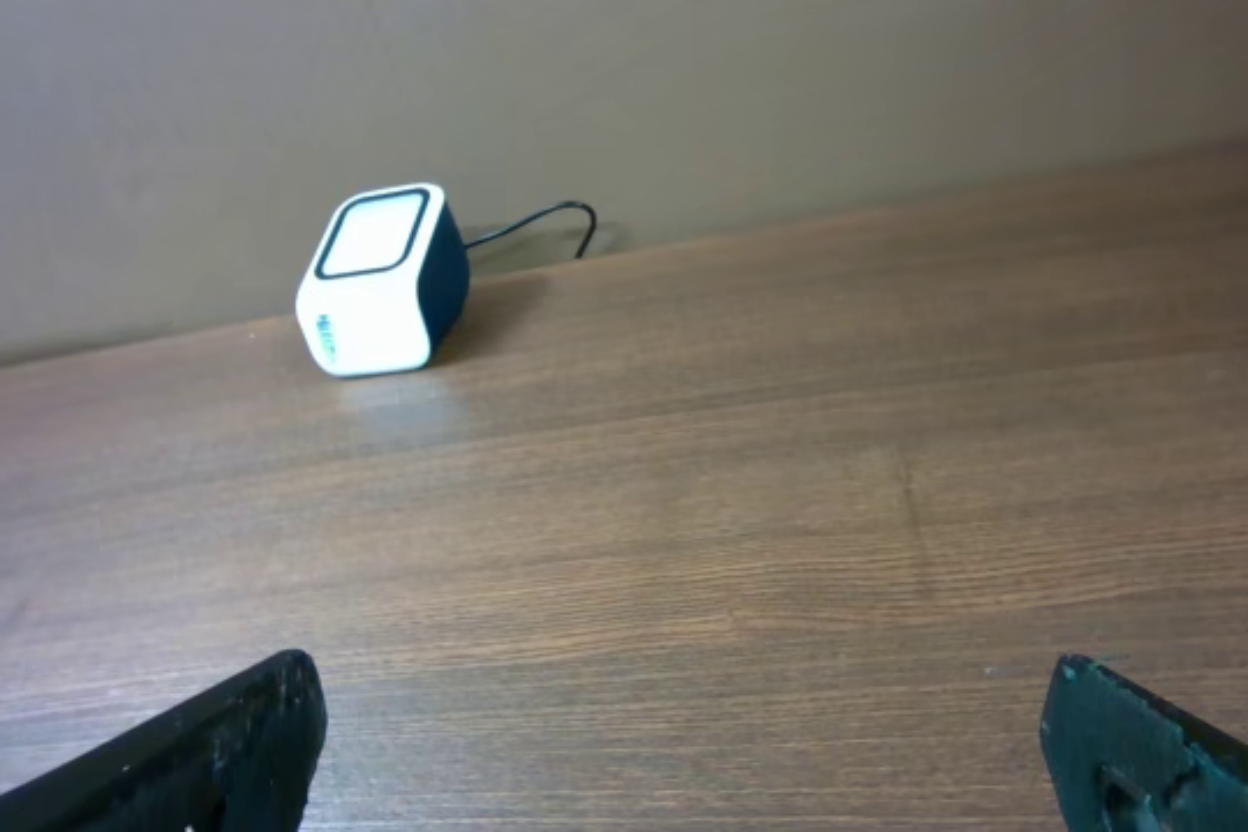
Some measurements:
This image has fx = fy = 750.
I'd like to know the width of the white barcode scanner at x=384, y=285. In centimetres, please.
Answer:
Roughly 11.3 centimetres.
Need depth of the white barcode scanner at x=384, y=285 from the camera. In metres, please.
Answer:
It's roughly 0.475 metres from the lens.
